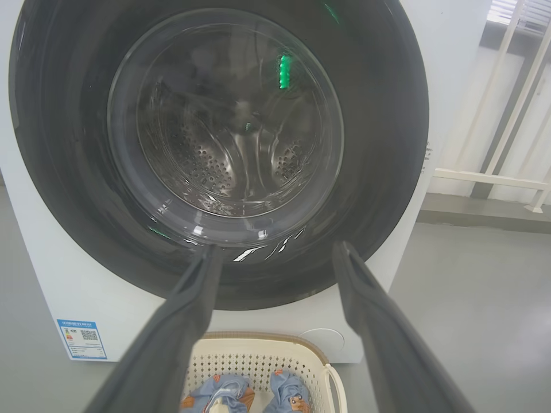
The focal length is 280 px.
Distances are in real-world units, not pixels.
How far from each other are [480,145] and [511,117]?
6.91 inches

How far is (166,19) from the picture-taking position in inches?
12.08

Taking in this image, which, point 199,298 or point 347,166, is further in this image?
point 347,166

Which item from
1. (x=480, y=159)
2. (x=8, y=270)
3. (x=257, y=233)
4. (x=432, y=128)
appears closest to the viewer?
(x=432, y=128)

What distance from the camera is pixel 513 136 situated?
1333 mm

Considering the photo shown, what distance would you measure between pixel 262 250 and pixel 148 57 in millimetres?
287

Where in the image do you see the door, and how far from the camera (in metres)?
[377, 144], 0.344 metres

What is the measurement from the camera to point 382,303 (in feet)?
0.229

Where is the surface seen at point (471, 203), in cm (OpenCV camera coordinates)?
(106.3, -1.4, 146.7)

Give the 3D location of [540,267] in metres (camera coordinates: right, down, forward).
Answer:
(1.104, 0.252, 1.078)

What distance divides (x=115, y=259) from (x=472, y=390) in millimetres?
760

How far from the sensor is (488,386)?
0.585 m

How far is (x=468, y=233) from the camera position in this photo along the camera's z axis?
129.1 cm

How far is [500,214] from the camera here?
1.372 metres

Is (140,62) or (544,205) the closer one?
(140,62)

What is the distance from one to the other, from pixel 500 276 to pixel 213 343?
1.078m

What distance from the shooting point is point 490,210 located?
140.3 cm

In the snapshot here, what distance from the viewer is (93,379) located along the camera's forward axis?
52.2 centimetres
